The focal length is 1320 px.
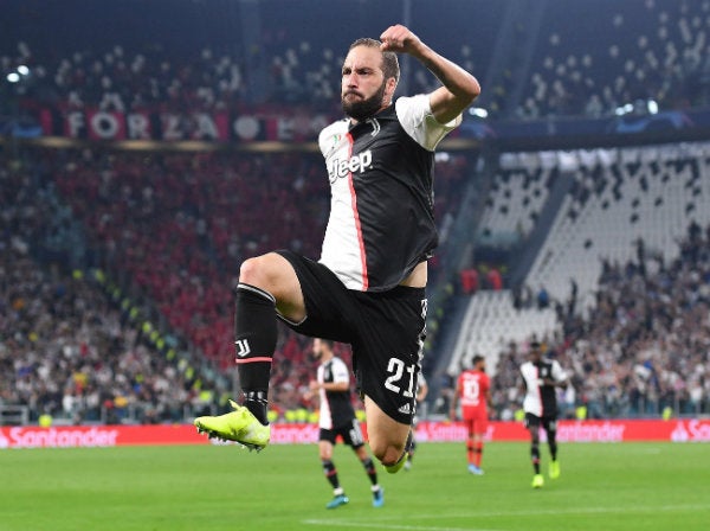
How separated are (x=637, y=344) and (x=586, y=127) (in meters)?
10.5

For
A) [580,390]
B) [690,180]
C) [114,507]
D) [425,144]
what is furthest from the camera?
[690,180]

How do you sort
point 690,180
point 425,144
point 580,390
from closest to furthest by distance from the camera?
point 425,144, point 580,390, point 690,180

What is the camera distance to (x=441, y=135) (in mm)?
7535

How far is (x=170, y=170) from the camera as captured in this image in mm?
52188

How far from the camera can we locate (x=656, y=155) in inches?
2094

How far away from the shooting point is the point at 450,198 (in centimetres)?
5300

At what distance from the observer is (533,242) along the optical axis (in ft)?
169

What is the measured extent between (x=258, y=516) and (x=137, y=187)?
34816 mm

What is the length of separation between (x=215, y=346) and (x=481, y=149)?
15.1 meters

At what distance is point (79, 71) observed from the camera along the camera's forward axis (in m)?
50.5

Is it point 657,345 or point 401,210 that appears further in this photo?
point 657,345

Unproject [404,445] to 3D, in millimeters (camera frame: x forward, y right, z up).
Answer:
(8062, 301, -1097)

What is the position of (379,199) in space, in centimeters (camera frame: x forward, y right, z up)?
(750, 14, 37)

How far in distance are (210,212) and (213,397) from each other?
11790 mm

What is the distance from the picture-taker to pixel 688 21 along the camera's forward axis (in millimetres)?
52875

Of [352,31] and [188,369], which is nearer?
[188,369]

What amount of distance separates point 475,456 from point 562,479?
2193 mm

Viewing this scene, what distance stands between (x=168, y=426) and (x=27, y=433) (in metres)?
4.15

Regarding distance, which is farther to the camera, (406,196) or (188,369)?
(188,369)

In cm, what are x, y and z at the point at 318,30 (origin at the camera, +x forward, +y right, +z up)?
(5531, -152, 986)

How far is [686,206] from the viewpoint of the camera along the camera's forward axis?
50.4 metres

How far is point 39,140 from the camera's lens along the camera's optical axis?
48.3 meters
